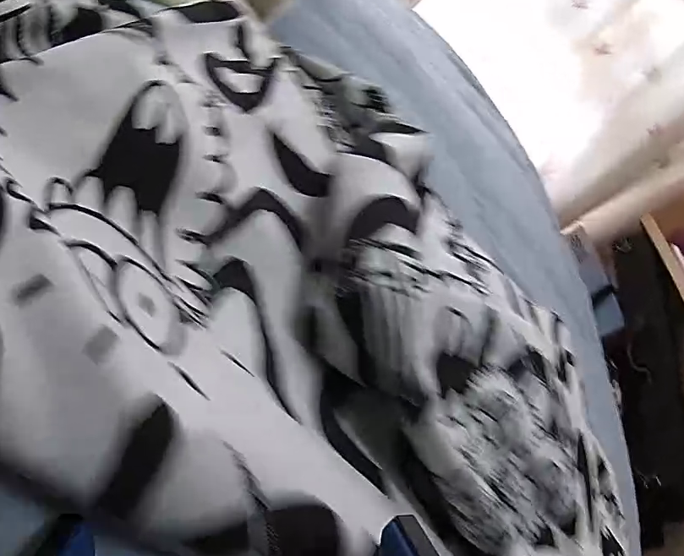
distance from camera to the point at (664,266) = 1.23 meters
d(the point at (549,104), the point at (550,193)) = 0.26 meters
viewer distance to the point at (649,372) = 1.11 meters
depth to the point at (582,240) = 1.52 meters
the point at (556,82) distance from viewpoint = 1.34 meters
the point at (631,208) camera depth = 1.41 meters
the point at (649,372) ↔ the point at (556,82) distance = 0.80 meters
the point at (549,104) distance to camera = 1.37 meters
